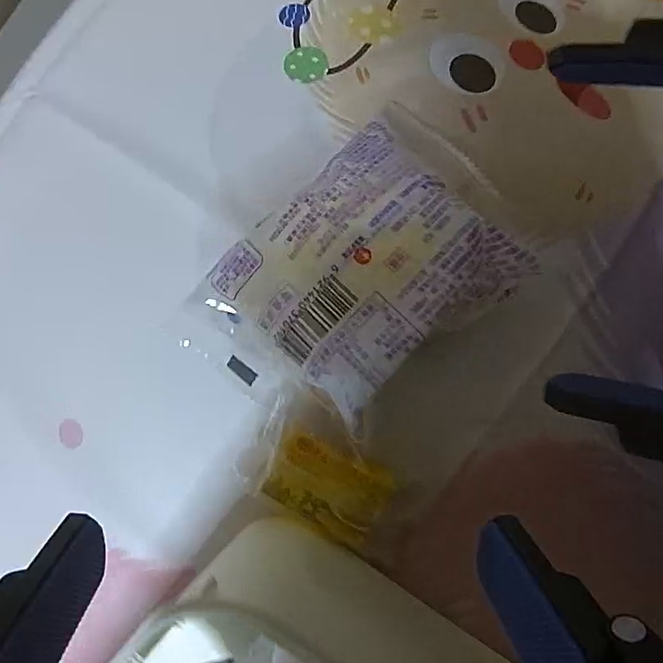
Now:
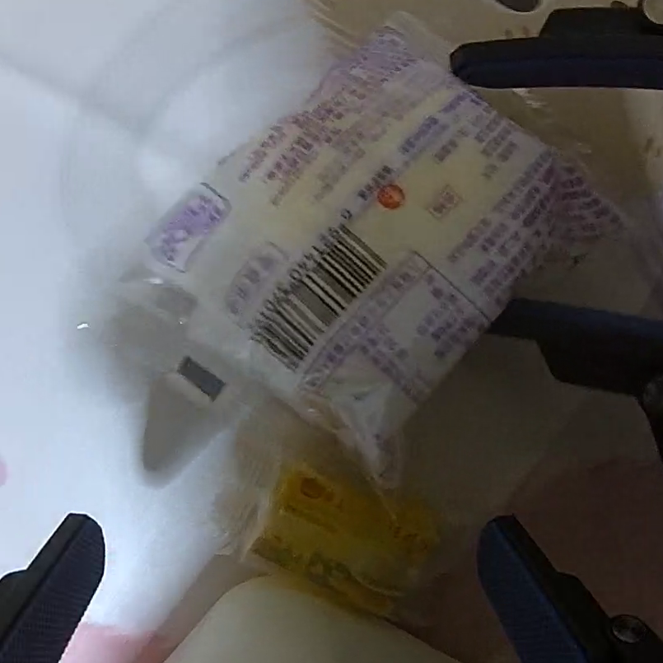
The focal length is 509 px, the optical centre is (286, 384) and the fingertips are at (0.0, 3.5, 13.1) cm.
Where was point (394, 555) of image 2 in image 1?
[362, 497]
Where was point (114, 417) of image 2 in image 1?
[175, 396]
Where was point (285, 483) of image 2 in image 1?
[287, 440]
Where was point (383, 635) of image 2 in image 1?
[359, 571]
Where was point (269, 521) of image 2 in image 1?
[274, 468]
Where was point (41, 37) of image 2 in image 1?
[119, 110]
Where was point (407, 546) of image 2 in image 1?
[372, 491]
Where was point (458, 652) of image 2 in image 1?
[421, 593]
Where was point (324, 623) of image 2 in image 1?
[313, 558]
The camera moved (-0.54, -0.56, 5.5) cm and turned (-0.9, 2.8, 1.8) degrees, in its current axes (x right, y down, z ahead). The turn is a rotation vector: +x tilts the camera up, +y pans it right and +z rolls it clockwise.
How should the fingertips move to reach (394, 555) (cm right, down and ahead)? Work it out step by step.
Same point in image 1: (362, 497)
Lens distortion: too large to triangulate
Depth ~ 11.7 cm
Right of the camera ~ 2.6 cm
Down from the camera ~ 4.2 cm
From the fingertips = (right, down, depth) - fingertips = (2.6, 4.2, 11.7) - (0.0, 3.5, 13.1) = (2.6, 0.7, -1.4) cm
Would closing now pinch that exact spot? maybe
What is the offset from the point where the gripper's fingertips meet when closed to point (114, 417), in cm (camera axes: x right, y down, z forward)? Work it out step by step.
Same point in image 1: (175, 396)
Lens distortion: too large to triangulate
Depth ~ 13.4 cm
Right of the camera ~ -4.7 cm
Down from the camera ~ 0.9 cm
From the fingertips = (right, down, depth) - fingertips = (-4.7, 0.9, 13.4) - (0.0, 3.5, 13.1) = (-4.7, -2.6, 0.3) cm
Would closing now pinch that exact spot? no
